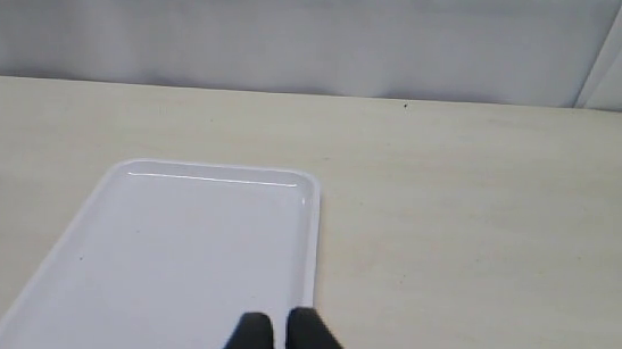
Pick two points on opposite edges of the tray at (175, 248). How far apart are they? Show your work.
True size ≈ 20.0 cm
Opposite edges: (37, 269), (313, 291)
Size in pixels = √((313 - 37)² + (291 - 269)²) = 277 px
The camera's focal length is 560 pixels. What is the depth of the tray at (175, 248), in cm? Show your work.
Distance = focal length · true size / size in pixels = 560 · 20.0 / 277 = 40.4 cm
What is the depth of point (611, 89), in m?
0.662
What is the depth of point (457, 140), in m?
0.613
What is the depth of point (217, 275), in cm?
41.8
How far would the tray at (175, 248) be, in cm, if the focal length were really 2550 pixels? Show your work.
Distance = focal length · true size / size in pixels = 2550 · 20.0 / 277 = 184.1 cm
